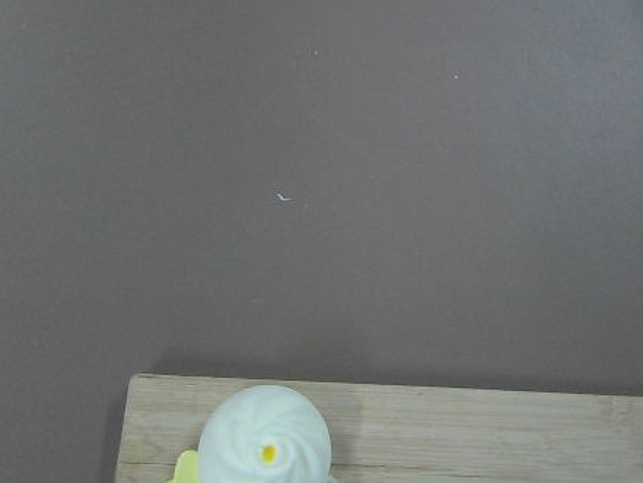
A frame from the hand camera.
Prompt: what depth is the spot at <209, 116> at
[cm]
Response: It's 37.8 centimeters away.

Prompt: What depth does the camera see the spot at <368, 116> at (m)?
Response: I'd say 0.385 meters.

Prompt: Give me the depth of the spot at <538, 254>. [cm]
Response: Roughly 37.0 centimeters.

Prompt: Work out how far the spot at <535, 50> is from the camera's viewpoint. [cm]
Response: Roughly 40.6 centimeters.

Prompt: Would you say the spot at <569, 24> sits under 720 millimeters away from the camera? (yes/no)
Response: Yes

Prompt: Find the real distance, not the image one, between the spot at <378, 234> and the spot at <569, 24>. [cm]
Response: Looks like 18.7 centimeters.

